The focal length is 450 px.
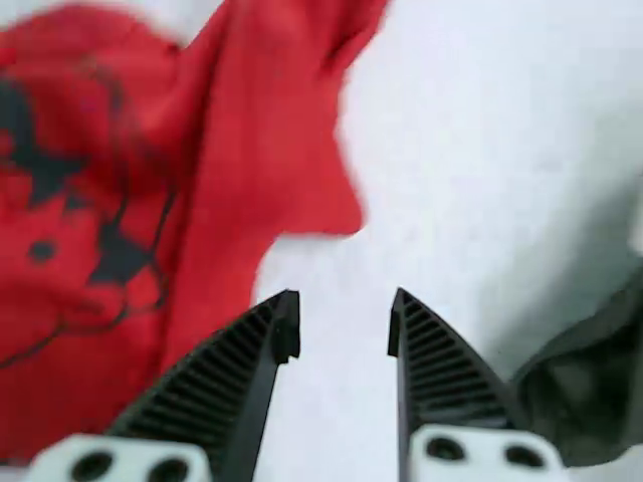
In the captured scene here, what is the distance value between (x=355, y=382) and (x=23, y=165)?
17.3cm

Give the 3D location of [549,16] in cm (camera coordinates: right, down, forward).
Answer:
(9.3, -9.2, 18.6)

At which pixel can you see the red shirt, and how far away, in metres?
(152, 201), 0.195 metres

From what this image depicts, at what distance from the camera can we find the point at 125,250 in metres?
0.193

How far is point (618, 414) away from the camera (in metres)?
0.189

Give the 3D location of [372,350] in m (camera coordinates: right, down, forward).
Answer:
(0.024, 0.053, 0.218)

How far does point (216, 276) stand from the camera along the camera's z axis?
0.178 metres

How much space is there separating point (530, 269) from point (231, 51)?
15.4 centimetres

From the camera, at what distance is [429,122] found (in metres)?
0.196

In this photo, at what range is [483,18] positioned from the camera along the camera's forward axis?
18.8 cm

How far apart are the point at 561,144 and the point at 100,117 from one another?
18.8 centimetres

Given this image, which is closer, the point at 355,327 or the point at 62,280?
the point at 62,280

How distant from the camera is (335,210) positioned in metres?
0.186

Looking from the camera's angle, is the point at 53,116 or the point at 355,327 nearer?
the point at 53,116

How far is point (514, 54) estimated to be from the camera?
0.189 meters

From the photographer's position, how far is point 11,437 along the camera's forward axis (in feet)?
0.577

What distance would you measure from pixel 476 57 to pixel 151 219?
0.154 metres

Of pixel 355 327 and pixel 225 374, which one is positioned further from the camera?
pixel 355 327
